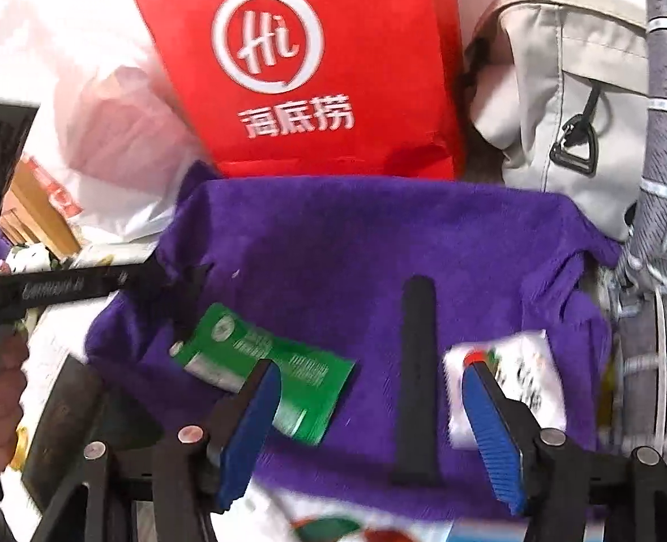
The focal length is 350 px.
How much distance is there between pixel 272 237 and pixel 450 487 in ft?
0.75

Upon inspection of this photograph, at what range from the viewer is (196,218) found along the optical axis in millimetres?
315

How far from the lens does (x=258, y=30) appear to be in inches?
7.56

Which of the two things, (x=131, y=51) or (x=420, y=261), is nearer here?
(x=420, y=261)

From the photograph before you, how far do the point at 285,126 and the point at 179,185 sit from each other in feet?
0.49

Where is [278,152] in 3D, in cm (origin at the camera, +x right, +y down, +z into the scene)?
(-4.7, -9.9, 27.9)

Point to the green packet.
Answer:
[280,374]

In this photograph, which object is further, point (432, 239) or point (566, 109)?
point (432, 239)

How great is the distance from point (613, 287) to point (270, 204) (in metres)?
0.27

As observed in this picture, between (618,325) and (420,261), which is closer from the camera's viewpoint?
(618,325)

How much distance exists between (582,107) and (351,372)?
22.1 cm

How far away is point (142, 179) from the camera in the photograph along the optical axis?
0.31 meters

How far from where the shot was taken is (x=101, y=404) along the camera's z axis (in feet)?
0.55

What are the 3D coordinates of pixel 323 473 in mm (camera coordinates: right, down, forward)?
(-7, 93, 142)

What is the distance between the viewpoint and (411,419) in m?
0.17

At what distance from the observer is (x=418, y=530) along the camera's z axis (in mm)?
137

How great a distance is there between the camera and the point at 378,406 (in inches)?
7.19

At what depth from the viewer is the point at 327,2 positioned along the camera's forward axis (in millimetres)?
166
